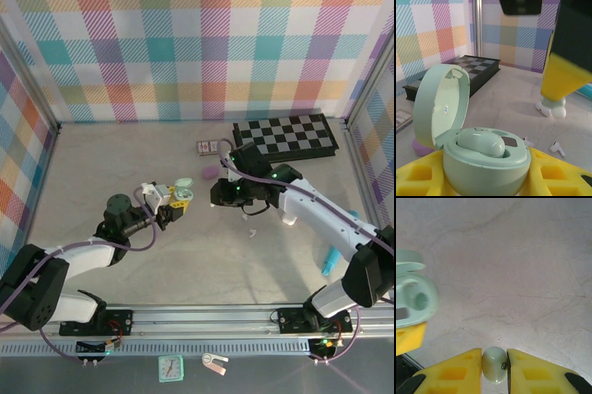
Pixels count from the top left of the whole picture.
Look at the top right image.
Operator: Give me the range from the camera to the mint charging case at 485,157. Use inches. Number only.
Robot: 2.3
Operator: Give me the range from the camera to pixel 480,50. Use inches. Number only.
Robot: 33.5
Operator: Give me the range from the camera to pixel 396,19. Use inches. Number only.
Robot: 18.7
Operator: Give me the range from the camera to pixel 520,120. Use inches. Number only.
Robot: 16.0
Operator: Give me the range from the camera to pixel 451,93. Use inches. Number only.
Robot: 3.7
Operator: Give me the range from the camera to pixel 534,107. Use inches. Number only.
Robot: 18.1
